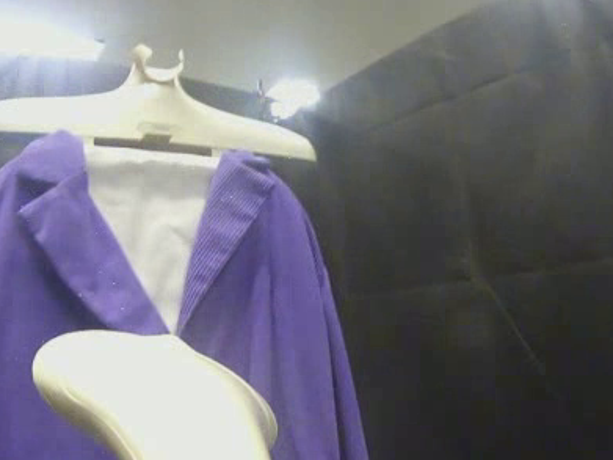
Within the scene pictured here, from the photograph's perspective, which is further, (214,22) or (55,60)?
(214,22)

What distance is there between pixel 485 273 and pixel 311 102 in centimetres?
82.9

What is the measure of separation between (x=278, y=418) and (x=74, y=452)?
18.4 centimetres

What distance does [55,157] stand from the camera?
0.420 m

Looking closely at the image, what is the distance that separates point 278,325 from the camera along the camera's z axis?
1.536 ft

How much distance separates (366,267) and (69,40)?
2.542 m

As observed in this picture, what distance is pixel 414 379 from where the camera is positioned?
0.893 m

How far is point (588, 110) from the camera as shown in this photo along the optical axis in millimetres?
715

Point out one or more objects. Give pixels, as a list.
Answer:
- white hanger [141, 112]

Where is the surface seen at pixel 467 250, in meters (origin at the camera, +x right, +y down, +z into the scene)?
(0.283, 0.033, 0.871)

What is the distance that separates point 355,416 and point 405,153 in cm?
72.5

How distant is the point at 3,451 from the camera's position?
12.06 inches

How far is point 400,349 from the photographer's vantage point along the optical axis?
942mm

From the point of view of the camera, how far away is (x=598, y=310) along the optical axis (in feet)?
2.116

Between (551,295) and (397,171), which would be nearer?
(551,295)

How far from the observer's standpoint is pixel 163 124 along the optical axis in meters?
0.525

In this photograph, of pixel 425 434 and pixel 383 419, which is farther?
pixel 383 419

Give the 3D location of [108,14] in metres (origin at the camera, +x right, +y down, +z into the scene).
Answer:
(-1.024, -1.418, 2.487)
